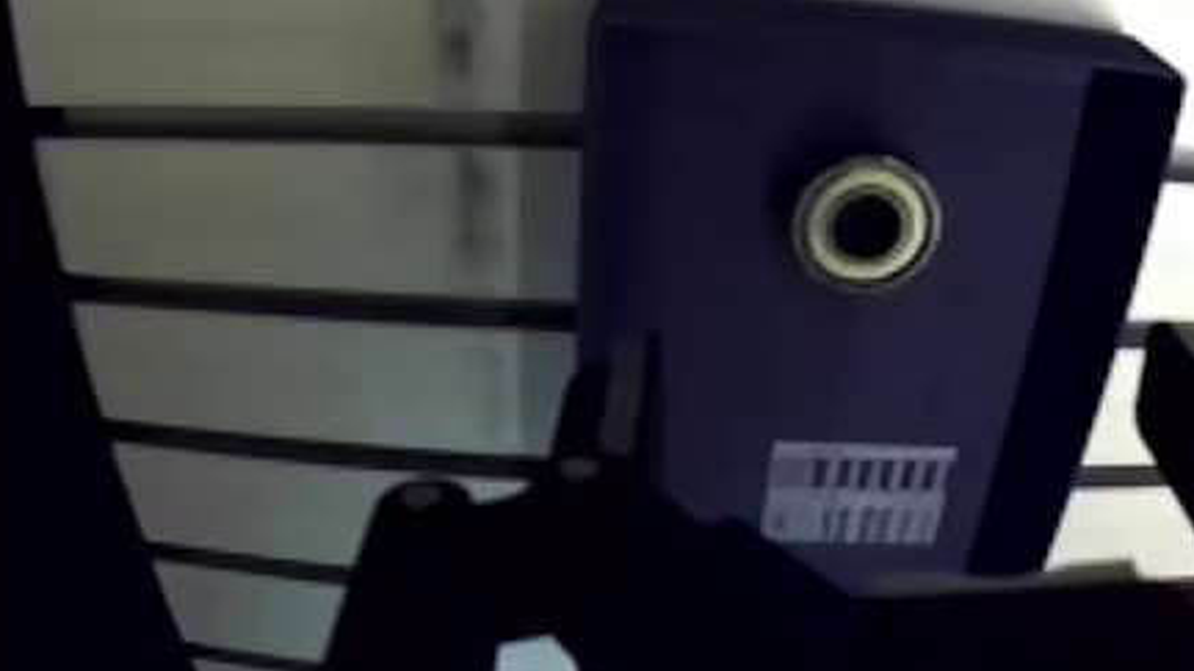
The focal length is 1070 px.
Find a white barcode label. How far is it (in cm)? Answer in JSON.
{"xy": [852, 492], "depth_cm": 28.5}
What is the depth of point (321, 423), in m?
0.281
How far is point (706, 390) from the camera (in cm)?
26.8
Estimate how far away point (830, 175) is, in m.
0.233
